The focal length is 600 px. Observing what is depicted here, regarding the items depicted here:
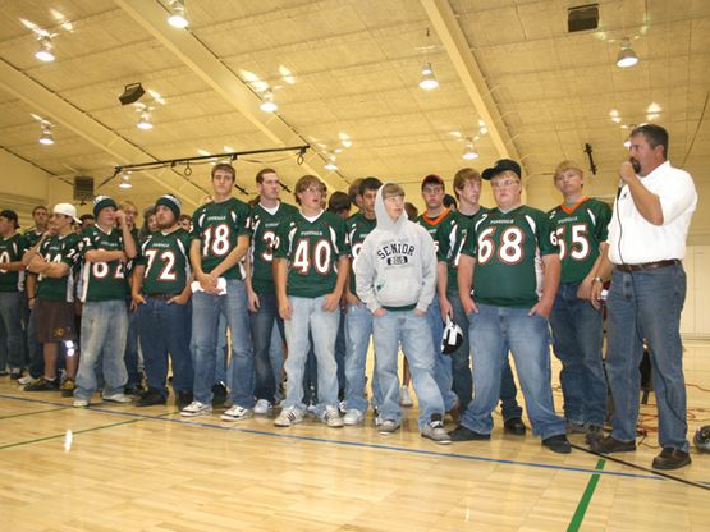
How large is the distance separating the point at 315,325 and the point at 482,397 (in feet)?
4.19

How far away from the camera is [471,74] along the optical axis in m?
11.4

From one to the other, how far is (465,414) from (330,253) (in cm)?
146

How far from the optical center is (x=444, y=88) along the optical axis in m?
12.5

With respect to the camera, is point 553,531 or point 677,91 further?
point 677,91

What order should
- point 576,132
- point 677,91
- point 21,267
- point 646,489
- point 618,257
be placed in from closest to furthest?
point 646,489
point 618,257
point 21,267
point 677,91
point 576,132

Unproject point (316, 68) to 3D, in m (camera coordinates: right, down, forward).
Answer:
(-0.78, -3.99, 12.04)

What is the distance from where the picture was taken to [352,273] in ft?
14.8

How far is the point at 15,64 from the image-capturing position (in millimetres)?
13417

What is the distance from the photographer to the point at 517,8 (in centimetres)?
977

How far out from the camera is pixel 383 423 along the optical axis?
3.97 metres

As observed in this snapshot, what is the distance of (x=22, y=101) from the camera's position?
590 inches

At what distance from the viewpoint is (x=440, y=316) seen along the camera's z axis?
14.5 ft

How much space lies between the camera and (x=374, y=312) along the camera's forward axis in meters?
4.04

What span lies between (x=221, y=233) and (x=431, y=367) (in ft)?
6.28

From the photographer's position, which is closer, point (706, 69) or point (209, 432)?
point (209, 432)

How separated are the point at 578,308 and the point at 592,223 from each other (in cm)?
59

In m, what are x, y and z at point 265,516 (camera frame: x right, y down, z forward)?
(-0.36, 1.00, 2.38)

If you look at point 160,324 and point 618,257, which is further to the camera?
point 160,324

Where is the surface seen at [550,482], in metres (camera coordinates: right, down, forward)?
(0.94, 1.04, 2.88)

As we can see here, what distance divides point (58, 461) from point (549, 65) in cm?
1085

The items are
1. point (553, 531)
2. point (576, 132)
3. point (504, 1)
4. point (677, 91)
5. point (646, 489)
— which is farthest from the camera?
point (576, 132)

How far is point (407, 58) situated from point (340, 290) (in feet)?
27.3
